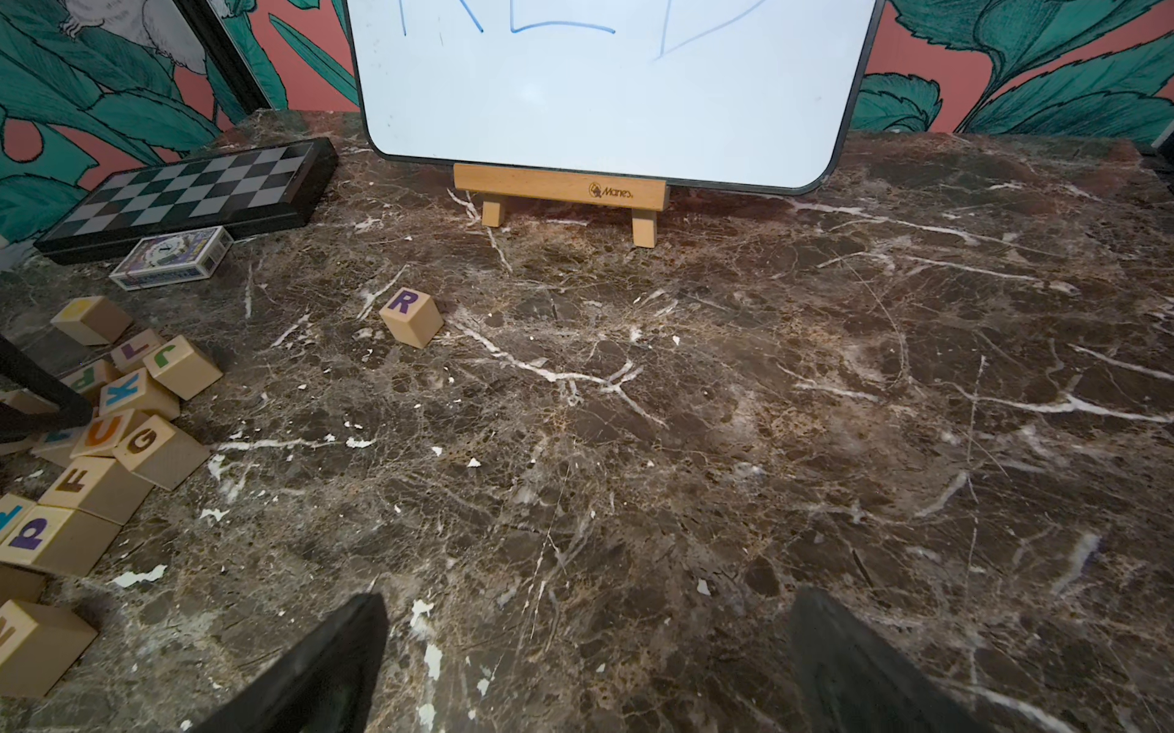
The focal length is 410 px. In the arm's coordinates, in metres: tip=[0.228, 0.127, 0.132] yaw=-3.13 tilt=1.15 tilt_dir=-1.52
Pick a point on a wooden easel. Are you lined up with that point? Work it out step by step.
Wooden easel: pixel (642, 194)
Where the gripper would land if lowered vertically: (610, 677)
Offset right in the image ≈ 0.040 m
Offset up in the image ≈ 0.293 m
Image right, in the arm's axes = (cos(yaw), sin(yaw)) = (cos(-3.13), sin(-3.13)) = (-1.000, -0.012)
Image up, in the arm's axes = (-sin(yaw), cos(yaw)) = (0.012, -1.000)
Move = offset right × image right + offset up × image up = 0.040 × (-1.000, -0.012) + 0.293 × (0.012, -1.000) = (-0.036, -0.293) m
Goal = tip + move = (0.228, 0.127) + (-0.036, -0.293) = (0.192, -0.166) m
Length of the move = √((-0.036)² + (-0.293)²) = 0.295 m
Lined up (within 0.02 m)? 0.295 ≥ 0.02, so no
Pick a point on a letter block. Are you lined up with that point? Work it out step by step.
Letter block: pixel (409, 314)
Where the gripper would land if lowered vertically: (610, 677)
Offset right in the image ≈ -0.141 m
Offset up in the image ≈ 0.208 m
Image right, in the arm's axes = (cos(yaw), sin(yaw)) = (cos(-3.13), sin(-3.13)) = (-1.000, -0.012)
Image up, in the arm's axes = (-sin(yaw), cos(yaw)) = (0.012, -1.000)
Move = offset right × image right + offset up × image up = -0.141 × (-1.000, -0.012) + 0.208 × (0.012, -1.000) = (0.143, -0.206) m
Goal = tip + move = (0.228, 0.127) + (0.143, -0.206) = (0.371, -0.079) m
Length of the move = √(0.143² + (-0.206)²) = 0.251 m
Lined up (within 0.02 m)? 0.251 ≥ 0.02, so no
